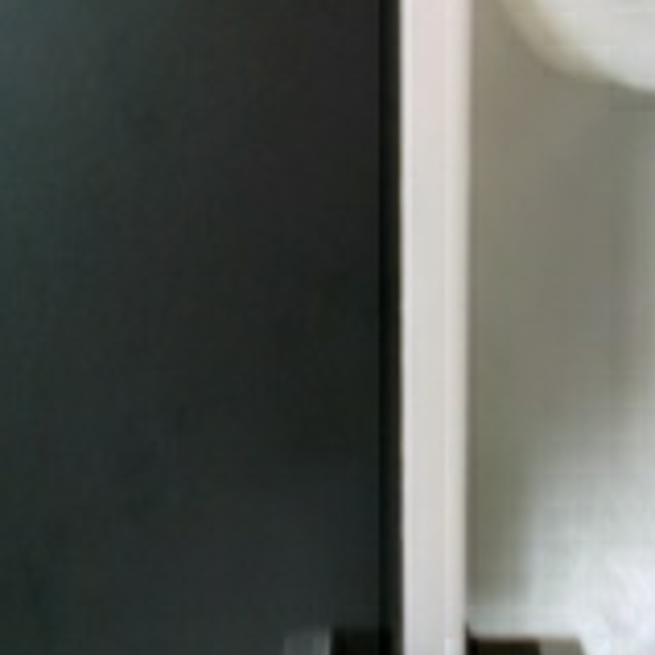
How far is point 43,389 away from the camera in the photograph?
11.2cm

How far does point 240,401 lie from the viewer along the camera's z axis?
0.108 metres

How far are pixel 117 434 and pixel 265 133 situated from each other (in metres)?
0.038

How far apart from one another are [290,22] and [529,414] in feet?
0.158

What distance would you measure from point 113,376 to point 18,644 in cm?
3.3

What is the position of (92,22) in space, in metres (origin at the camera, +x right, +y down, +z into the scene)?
(-0.036, -0.026, 0.104)

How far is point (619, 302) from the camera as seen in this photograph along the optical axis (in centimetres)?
8.0

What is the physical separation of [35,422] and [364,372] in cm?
5.5

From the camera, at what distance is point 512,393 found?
0.268 ft

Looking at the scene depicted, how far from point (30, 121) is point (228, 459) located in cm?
4.3

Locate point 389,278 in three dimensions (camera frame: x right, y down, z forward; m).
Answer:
(0.010, -0.004, 0.102)

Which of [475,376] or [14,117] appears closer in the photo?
[475,376]

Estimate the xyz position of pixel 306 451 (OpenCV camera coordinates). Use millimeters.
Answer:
(-3, 11, 107)

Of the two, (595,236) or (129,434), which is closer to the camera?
(595,236)

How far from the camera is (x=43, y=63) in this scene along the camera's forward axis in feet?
0.346

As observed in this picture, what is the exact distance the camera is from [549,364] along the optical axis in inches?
3.19

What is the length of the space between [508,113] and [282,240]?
0.129ft

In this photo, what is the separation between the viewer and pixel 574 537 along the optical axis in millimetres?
83

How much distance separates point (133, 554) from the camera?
0.113m

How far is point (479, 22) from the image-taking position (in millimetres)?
77

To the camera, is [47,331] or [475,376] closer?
[475,376]
